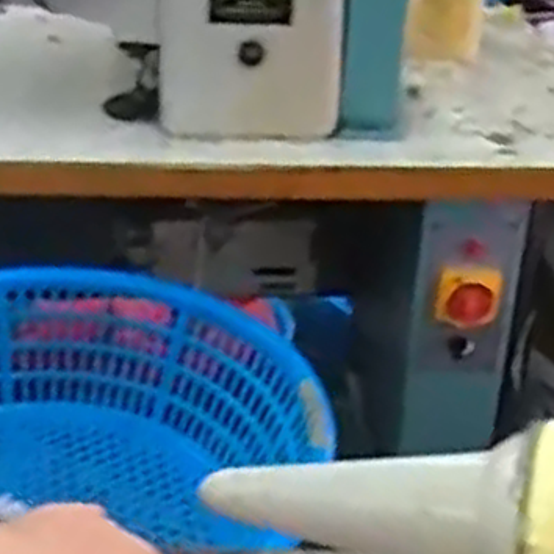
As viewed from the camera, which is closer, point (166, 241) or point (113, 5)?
point (113, 5)

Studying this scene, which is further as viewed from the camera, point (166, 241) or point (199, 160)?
point (166, 241)

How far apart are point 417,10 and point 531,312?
0.417 metres

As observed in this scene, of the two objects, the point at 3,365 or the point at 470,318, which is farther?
the point at 470,318

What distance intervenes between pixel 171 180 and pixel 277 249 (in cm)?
34.6

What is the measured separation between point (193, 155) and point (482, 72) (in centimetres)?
42.9

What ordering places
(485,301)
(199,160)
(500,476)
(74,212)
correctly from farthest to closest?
(74,212), (485,301), (199,160), (500,476)

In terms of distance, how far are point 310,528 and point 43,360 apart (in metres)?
0.785

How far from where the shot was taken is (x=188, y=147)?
1.124 meters

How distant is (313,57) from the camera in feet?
3.767

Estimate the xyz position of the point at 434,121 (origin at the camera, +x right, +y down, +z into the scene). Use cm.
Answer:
(18.0, -17.8, 123.1)

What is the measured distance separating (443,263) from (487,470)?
0.857 meters

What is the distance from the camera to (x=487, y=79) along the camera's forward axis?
132.6 centimetres

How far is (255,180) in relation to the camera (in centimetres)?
116.2

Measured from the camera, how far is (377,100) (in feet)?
3.954

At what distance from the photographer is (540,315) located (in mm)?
1412

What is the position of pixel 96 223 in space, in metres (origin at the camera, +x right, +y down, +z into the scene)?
(-0.237, -0.071, 1.429)

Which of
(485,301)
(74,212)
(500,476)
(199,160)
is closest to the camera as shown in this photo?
(500,476)

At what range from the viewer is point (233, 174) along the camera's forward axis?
3.757 feet

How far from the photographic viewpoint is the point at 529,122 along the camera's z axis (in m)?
1.229

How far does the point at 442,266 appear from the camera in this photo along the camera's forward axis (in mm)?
1225

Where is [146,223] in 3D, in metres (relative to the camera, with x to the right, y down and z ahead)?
(-0.173, -0.072, 1.440)

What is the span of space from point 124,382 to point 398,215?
22.37 inches
